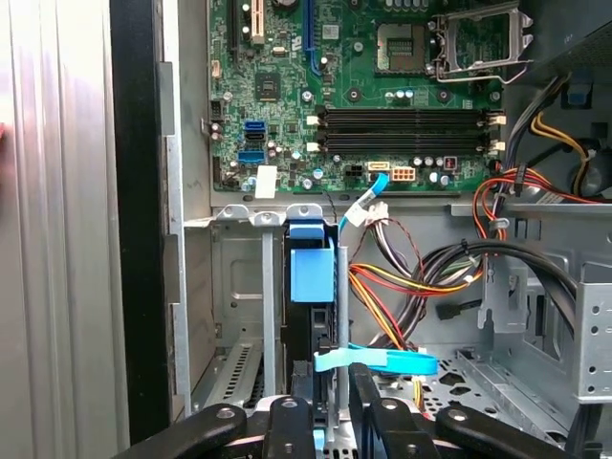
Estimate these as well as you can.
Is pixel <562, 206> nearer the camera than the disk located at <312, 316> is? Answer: No
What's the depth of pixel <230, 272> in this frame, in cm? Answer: 34.0
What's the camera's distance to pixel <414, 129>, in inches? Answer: 12.3
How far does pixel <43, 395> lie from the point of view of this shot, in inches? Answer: 13.9
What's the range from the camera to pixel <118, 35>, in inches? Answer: 6.1
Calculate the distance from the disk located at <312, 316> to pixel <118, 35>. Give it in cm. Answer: 15.2
